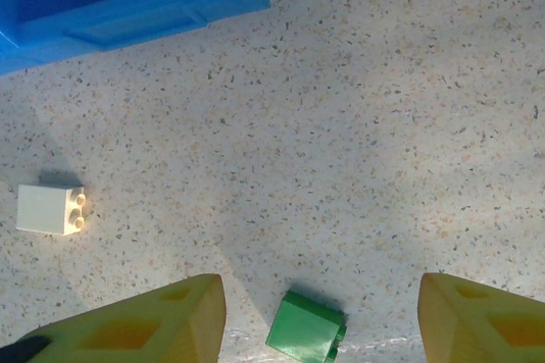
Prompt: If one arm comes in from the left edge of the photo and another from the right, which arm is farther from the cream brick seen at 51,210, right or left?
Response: right

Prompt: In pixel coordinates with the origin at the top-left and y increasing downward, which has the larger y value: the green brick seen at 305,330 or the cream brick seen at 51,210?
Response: the green brick

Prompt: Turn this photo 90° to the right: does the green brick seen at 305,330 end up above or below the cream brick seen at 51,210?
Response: below

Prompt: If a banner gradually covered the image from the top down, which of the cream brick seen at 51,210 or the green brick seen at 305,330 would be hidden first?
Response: the cream brick

